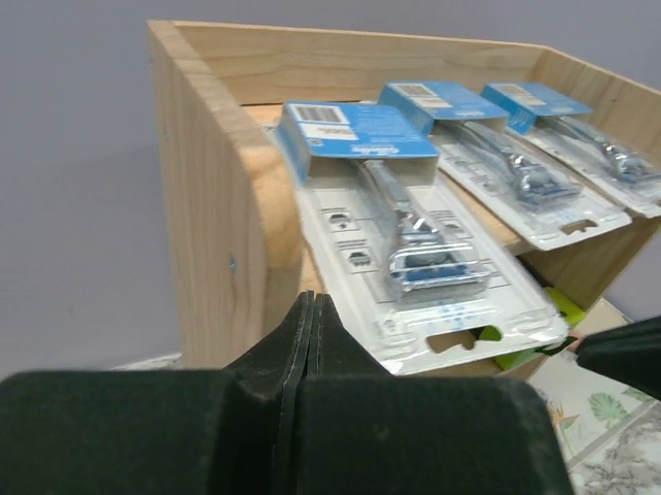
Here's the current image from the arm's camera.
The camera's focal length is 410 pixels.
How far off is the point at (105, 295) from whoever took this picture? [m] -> ~0.501m
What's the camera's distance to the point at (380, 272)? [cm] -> ~18.4cm
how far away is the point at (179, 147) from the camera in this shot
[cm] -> ~23.3cm
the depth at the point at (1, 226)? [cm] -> ~39.5cm
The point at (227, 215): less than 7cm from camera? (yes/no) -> No
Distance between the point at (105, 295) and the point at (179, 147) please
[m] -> ~0.351m
